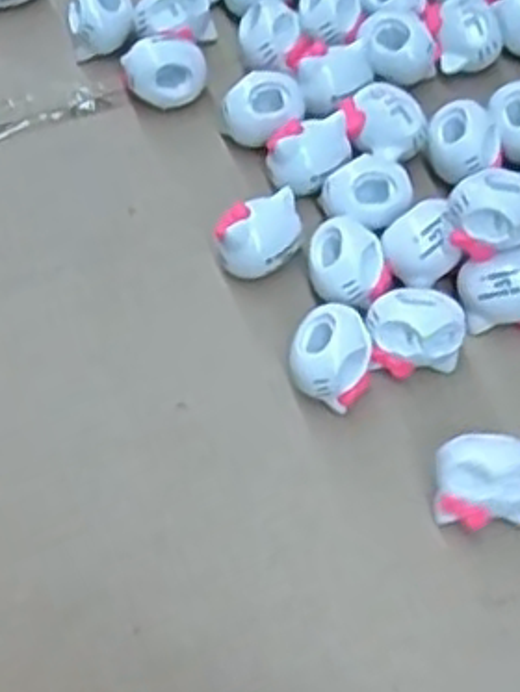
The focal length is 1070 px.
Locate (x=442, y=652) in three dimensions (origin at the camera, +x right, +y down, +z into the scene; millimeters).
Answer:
(44, 75, 263)

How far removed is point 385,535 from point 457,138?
0.400 feet

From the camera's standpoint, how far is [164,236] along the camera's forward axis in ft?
1.05

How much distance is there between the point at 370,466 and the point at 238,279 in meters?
0.07

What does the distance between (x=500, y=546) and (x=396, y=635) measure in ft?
0.12

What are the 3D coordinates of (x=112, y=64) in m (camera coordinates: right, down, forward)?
(-0.049, -0.094, 0.352)

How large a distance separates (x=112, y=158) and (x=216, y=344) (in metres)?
0.07

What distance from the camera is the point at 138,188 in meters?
0.33

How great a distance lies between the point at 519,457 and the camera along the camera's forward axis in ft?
0.88

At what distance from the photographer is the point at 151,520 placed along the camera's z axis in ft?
0.91

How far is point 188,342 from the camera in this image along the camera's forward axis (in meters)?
0.30

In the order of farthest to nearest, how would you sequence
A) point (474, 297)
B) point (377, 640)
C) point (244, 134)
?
point (244, 134)
point (474, 297)
point (377, 640)

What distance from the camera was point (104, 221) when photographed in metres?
0.32

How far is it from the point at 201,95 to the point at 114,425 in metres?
0.12

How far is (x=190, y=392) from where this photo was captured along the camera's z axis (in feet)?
0.97

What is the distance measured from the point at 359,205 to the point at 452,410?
64 millimetres

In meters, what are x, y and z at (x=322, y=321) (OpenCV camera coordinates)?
(0.016, -0.006, 0.285)

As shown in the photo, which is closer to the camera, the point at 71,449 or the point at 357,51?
the point at 71,449

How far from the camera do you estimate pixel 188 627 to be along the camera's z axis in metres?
0.26

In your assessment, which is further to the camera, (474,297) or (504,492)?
(474,297)

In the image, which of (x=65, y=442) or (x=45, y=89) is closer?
(x=65, y=442)

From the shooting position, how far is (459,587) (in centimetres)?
27.1

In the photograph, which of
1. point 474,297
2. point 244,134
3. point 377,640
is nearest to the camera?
point 377,640
